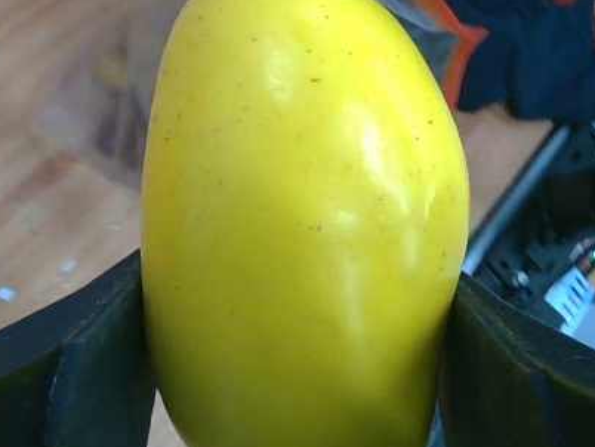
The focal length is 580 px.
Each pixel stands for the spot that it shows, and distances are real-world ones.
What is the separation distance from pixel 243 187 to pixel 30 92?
1.147 ft

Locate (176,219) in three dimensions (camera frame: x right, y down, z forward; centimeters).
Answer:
(-2.1, -0.1, 9.9)

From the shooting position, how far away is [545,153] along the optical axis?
553mm

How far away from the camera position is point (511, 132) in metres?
0.54

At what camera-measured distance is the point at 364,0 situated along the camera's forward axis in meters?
0.11

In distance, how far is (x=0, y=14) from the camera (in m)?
0.38

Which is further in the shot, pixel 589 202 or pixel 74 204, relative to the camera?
pixel 589 202

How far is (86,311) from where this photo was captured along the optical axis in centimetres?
9.8

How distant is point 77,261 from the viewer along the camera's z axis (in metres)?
0.39

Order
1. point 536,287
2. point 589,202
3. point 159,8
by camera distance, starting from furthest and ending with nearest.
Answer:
point 536,287 → point 589,202 → point 159,8

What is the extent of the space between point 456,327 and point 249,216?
0.158 ft

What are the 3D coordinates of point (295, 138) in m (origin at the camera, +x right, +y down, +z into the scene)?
(0.000, -0.014, 0.093)

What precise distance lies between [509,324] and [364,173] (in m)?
0.04

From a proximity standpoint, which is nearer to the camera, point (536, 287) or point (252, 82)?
point (252, 82)

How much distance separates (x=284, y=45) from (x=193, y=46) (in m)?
0.02

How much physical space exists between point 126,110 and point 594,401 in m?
0.39

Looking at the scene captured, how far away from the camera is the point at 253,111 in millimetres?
94

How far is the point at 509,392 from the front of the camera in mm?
85

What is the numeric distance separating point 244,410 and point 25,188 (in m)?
0.33

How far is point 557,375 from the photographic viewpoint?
7.4cm

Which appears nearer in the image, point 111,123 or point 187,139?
point 187,139

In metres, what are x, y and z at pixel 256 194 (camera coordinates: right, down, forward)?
(-0.007, -0.005, 0.093)

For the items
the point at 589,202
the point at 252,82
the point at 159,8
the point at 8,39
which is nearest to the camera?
the point at 252,82
